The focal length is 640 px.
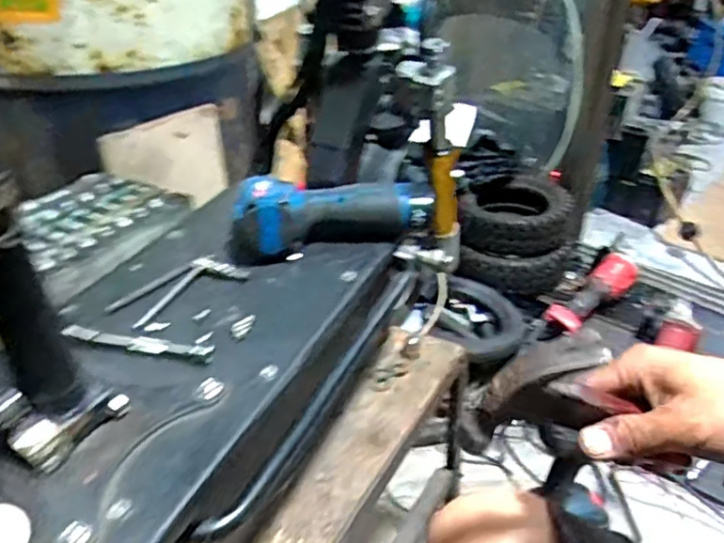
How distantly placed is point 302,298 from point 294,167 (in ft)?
1.189

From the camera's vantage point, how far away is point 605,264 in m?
1.351

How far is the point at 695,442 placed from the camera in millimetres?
383

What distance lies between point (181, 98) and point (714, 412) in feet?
3.519

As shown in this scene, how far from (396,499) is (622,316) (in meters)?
0.604

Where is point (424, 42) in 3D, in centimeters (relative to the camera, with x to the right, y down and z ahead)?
(6.8, -25.0, 69.8)

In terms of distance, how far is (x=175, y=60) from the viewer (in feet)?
3.730

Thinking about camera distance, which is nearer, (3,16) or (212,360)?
(212,360)

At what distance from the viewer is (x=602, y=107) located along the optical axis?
1.551m

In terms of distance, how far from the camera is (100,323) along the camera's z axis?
1.668ft

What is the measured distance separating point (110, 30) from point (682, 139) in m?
1.769

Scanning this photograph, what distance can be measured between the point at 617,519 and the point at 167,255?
2.157 feet

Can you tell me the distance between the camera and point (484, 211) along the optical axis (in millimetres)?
1381

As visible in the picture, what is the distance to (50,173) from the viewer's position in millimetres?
1196

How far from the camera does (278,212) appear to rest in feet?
1.843

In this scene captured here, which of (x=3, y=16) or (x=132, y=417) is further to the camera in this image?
(x=3, y=16)

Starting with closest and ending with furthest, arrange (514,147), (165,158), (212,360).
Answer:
(212,360) → (165,158) → (514,147)

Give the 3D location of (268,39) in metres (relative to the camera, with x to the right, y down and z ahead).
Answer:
(-0.200, -0.496, 1.370)

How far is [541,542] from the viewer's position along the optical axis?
47.7 cm

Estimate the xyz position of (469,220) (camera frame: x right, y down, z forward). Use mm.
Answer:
(218, -104, 1298)

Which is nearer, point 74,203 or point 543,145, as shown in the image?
point 74,203

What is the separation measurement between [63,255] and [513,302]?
3.193ft

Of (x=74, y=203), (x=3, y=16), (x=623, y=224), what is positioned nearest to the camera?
(x=74, y=203)
